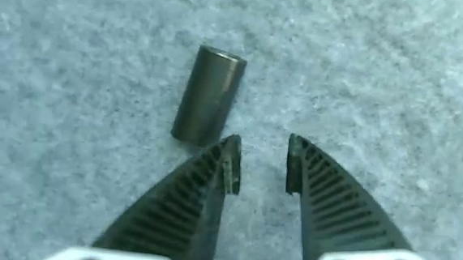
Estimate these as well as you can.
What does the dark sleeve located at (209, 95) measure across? Approximately 1.7 cm.
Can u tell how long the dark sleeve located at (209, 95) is It measures roughly 3.5 cm.
